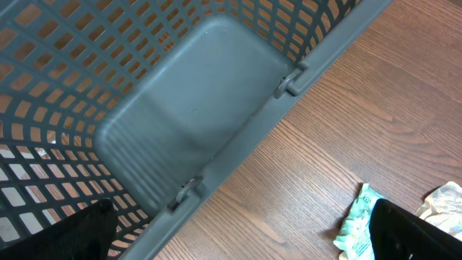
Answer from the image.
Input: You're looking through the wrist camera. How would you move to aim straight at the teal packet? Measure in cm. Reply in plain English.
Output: Slide 17.7 cm to the right and 22.6 cm down.
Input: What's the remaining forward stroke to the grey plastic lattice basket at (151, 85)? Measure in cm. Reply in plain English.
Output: Around 36.9 cm to go.
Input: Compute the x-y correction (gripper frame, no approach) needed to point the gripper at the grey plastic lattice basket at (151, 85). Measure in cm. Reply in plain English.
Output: To line the gripper up with the grey plastic lattice basket at (151, 85) in its own frame, it should move 15.4 cm to the left and 4.8 cm down.
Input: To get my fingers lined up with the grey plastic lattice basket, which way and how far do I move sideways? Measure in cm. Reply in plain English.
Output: Should be 15.4 cm to the left.
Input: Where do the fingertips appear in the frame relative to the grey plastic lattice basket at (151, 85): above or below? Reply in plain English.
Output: The fingertips appear below the grey plastic lattice basket at (151, 85) in the frame.
